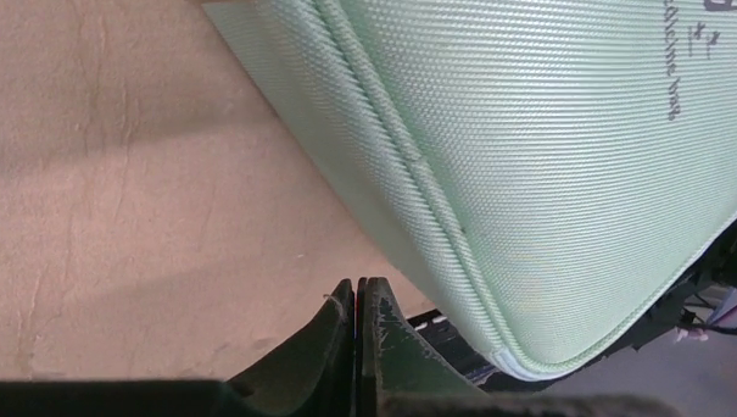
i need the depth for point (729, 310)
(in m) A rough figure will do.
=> 0.49 m
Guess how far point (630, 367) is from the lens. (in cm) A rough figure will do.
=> 47 cm
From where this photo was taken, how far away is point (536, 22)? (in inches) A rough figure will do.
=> 5 in
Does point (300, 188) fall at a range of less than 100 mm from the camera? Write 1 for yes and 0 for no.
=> 0
